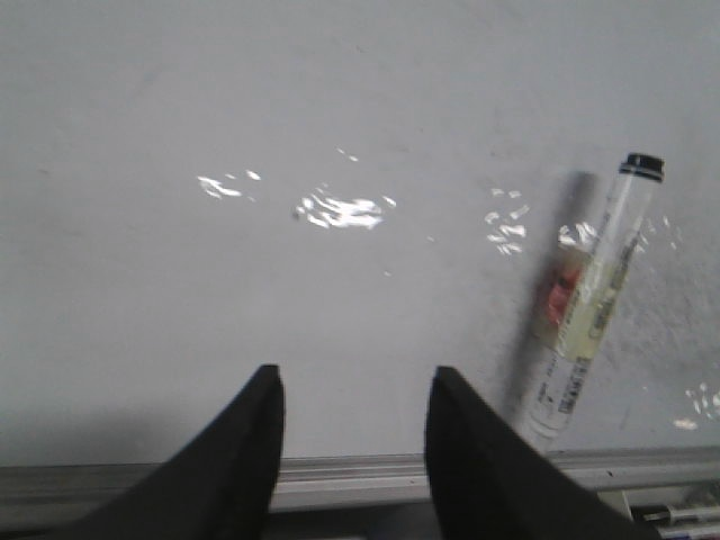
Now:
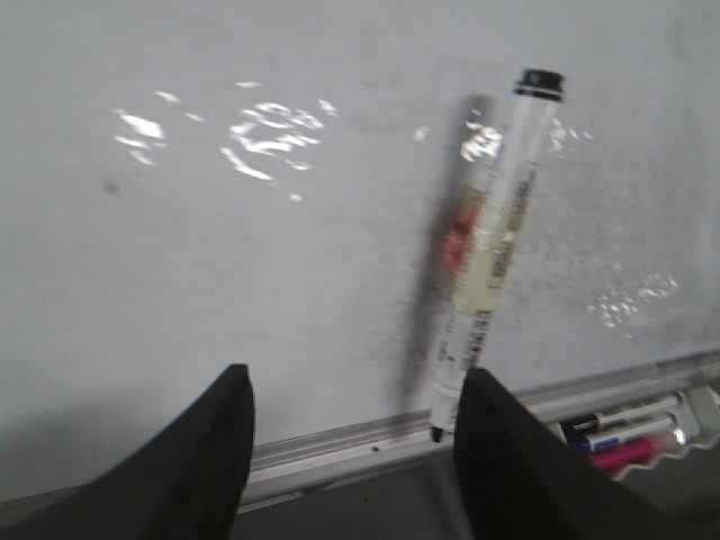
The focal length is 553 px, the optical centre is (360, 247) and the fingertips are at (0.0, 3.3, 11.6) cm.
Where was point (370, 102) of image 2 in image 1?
[495, 170]
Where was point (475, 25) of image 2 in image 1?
[586, 114]
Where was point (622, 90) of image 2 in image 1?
[712, 179]
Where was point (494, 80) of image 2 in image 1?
[598, 161]
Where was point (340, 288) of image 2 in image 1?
[454, 324]
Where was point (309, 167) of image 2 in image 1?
[441, 216]
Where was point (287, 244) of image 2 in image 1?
[416, 279]
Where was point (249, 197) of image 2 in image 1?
[392, 236]
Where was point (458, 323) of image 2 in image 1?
[559, 368]
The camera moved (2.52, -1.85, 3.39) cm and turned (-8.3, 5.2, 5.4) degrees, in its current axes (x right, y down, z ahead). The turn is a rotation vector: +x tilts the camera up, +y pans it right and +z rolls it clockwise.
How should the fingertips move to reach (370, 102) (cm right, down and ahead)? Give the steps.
Same point in image 1: (495, 170)
Lens distortion: small
Corrected for the turn = (495, 170) rotated by (8.3, -5.2, -5.4) degrees = (435, 78)
Shift in x = 435 − 370 = 65 px
Pixels from centre = 435 − 360 = 75 px
Depth = (focal length × move right − pixels from centre × move ahead) / shift = (553 × 2.52 − 75 × 3.39) / 65 = (1393.56 − 254.25) / 65 = 1139.31 / 65 = 17.5 cm
Right of the camera = (x − centre x) × depth / focal length = (370 − 360) × 17.5 / 553 = 0.3 cm
Down from the camera = (y − centre y) × depth / focal length = (102 − 247) × 17.5 / 553 = -4.6 cm
Offset = (right, down, depth) − fingertips = (0.3, -4.6, 17.5) − (0.0, 3.3, 11.6) = (0.3, -7.9, 5.9) cm
Between the fingers? no
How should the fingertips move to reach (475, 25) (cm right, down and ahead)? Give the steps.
Same point in image 1: (586, 114)
Lens distortion: small
Corrected for the turn = (586, 114) rotated by (8.3, -5.2, -5.4) degrees = (521, 12)
Shift in x = 521 − 475 = 46 px
Pixels from centre = 521 − 360 = 161 px
Depth = (focal length × move right − pixels from centre × move ahead) / shift = (553 × 2.52 − 161 × 3.39) / 46 = (1393.56 − 545.79) / 46 = 847.77 / 46 = 18.4 cm
Right of the camera = (x − centre x) × depth / focal length = (475 − 360) × 18.4 / 553 = 3.8 cm
Down from the camera = (y − centre y) × depth / focal length = (25 − 247) × 18.4 / 553 = -7.4 cm
Offset = (right, down, depth) − fingertips = (3.8, -7.4, 18.4) − (0.0, 3.3, 11.6) = (3.8, -10.7, 6.8) cm
Between the fingers? no
